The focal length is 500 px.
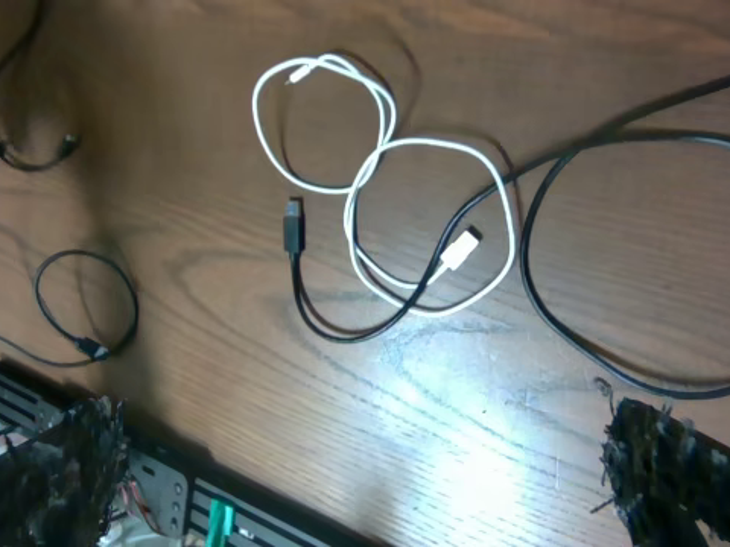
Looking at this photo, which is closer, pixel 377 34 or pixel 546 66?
pixel 546 66

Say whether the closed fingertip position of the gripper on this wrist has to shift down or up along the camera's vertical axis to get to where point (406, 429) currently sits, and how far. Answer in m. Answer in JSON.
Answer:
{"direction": "down", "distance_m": 0.082}

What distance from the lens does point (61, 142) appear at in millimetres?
465

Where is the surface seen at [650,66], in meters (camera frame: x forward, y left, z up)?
(0.281, -0.161, 0.117)

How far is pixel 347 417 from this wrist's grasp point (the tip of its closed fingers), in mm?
303

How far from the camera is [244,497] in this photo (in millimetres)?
419

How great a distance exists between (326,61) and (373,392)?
0.804ft

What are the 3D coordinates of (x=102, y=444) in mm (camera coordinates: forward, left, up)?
(92, 50, -33)

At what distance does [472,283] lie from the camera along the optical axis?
0.336 m

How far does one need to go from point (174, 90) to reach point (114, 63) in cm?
7.3

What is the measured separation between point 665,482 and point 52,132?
1.816 feet

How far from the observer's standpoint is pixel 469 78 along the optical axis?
1.044ft

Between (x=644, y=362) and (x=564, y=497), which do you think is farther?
(x=564, y=497)

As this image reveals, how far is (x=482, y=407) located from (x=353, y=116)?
0.224 metres

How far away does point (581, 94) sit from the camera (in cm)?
29.5

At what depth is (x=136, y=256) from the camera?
1.472 feet

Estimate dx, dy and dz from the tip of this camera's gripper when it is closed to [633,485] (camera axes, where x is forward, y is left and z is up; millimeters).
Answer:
(-12, -48, -1)

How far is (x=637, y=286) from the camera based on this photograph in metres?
0.299

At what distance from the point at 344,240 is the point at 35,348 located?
0.393 m

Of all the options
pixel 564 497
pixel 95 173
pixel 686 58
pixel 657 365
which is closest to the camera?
pixel 686 58

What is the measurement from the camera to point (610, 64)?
0.944ft

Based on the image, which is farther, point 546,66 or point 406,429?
point 406,429

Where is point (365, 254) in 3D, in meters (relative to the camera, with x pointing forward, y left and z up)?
(0.362, 0.000, 0.014)

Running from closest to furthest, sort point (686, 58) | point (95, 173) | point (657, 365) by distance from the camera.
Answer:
1. point (686, 58)
2. point (657, 365)
3. point (95, 173)

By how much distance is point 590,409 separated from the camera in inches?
12.53

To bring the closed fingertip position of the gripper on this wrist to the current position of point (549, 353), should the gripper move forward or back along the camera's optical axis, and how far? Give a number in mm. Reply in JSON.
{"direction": "forward", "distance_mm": 228}

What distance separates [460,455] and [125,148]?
0.382 metres
